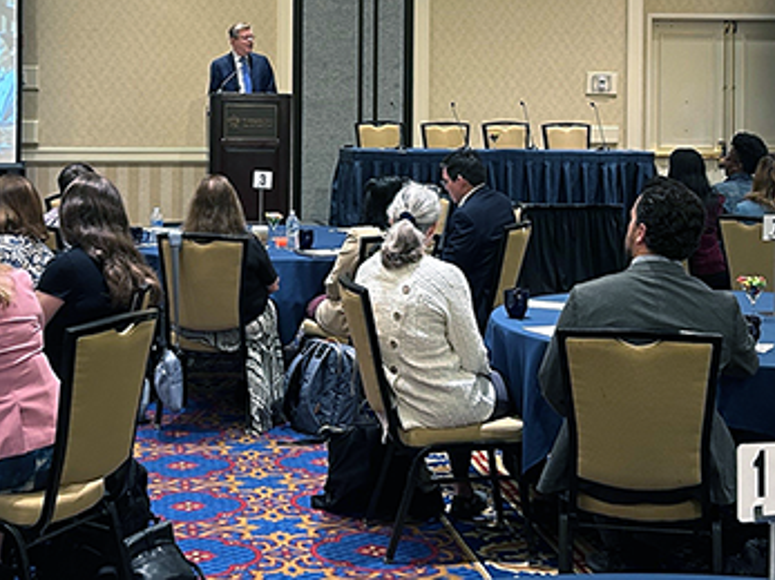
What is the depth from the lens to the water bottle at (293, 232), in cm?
656.6
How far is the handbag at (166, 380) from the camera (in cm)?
445.3
